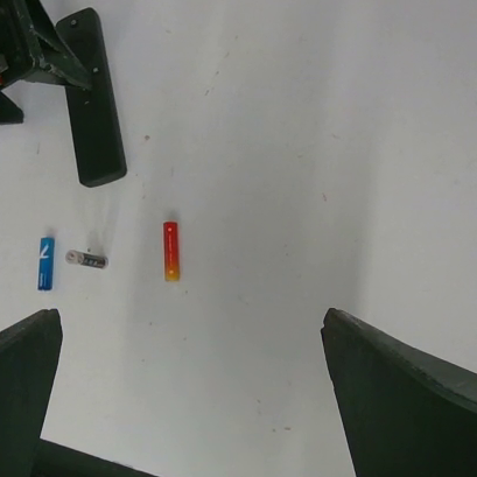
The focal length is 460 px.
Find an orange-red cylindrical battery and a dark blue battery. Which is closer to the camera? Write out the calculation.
Orange-red cylindrical battery: pixel (169, 228), depth ≈ 33.1 cm
Dark blue battery: pixel (47, 243), depth ≈ 37.1 cm
Depths: 33.1 < 37.1
Answer: orange-red cylindrical battery
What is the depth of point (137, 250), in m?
0.349
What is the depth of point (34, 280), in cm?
38.1
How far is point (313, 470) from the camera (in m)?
0.288
